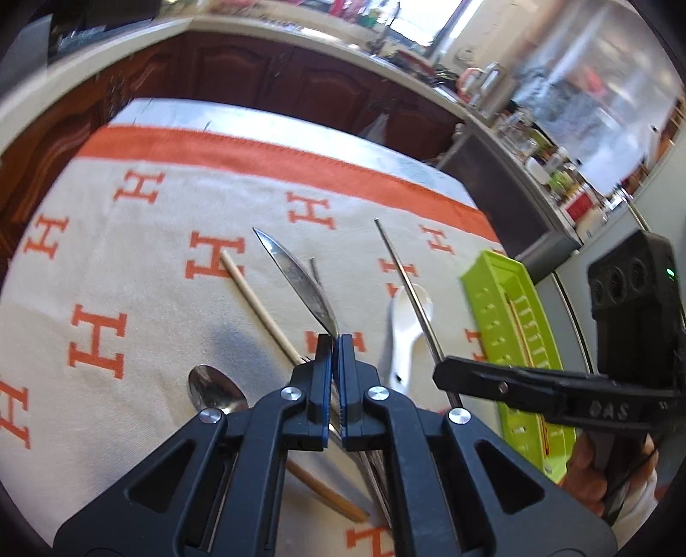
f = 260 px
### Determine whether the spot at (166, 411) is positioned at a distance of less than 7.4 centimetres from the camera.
no

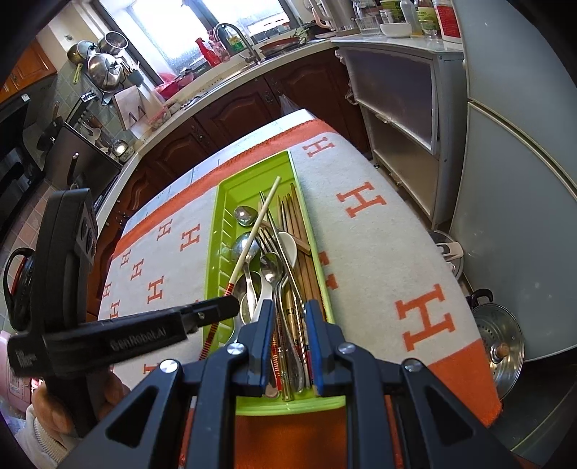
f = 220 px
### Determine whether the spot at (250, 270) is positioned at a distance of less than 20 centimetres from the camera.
no

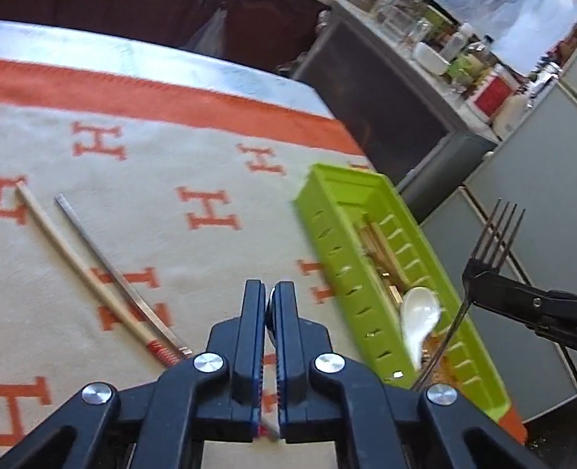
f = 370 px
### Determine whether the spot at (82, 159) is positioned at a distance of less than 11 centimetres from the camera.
no

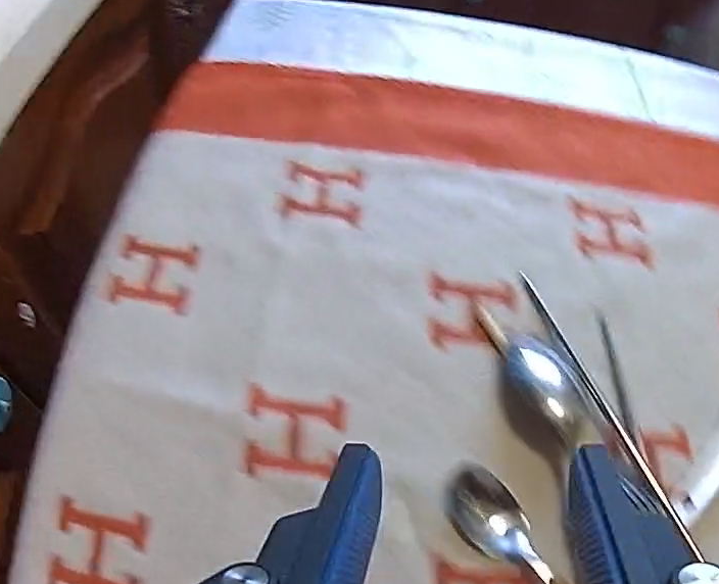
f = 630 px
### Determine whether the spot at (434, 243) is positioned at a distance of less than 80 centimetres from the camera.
yes

